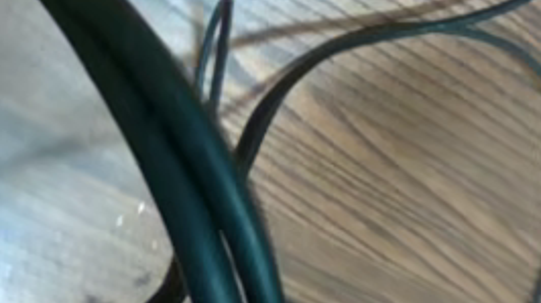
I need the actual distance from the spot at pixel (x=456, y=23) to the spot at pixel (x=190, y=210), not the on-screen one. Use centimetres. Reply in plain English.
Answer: Around 26.6 centimetres, point to point.
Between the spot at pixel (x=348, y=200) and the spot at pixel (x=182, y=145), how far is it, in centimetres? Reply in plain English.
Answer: approx 25.8 centimetres
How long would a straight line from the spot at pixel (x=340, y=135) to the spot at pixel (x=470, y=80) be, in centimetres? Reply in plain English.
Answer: They're about 7.2 centimetres apart.
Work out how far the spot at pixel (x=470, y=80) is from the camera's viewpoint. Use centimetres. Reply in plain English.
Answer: I'd say 32.7 centimetres.
